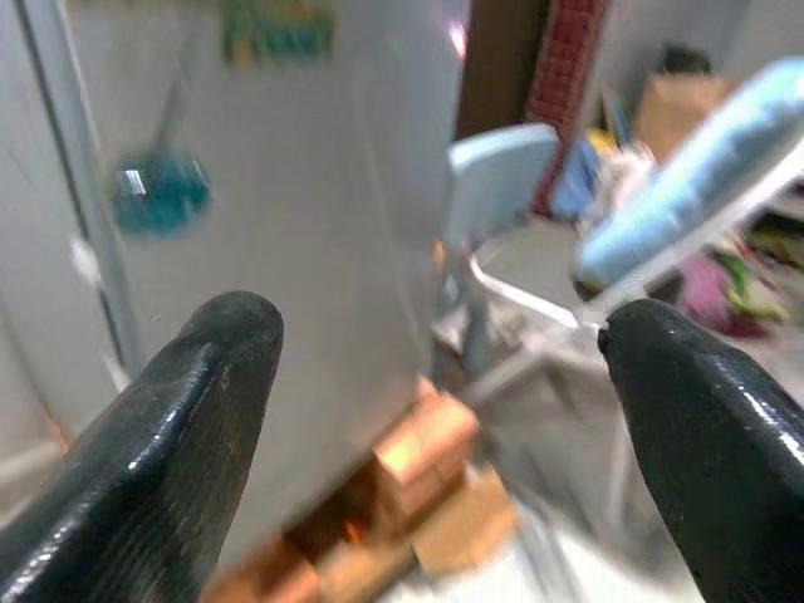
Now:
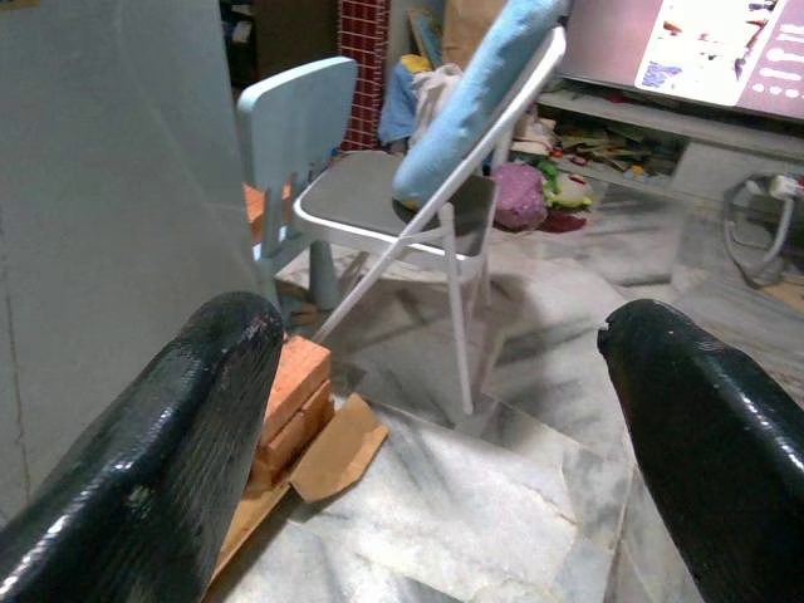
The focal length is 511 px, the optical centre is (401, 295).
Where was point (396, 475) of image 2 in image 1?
[520, 569]
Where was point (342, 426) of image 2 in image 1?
[472, 499]
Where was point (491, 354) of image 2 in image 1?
hidden
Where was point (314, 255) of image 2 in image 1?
[473, 318]
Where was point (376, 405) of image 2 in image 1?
[511, 485]
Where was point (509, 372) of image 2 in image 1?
hidden
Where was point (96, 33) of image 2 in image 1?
[360, 85]
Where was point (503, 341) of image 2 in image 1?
hidden
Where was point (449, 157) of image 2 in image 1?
[650, 242]
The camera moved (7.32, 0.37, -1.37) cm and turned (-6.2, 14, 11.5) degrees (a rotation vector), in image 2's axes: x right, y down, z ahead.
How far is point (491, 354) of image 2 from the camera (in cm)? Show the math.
In image 1: hidden, so can't triangulate
Depth: about 124.8 cm
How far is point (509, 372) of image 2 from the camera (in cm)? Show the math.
In image 1: hidden, so can't triangulate
Depth: about 121.2 cm
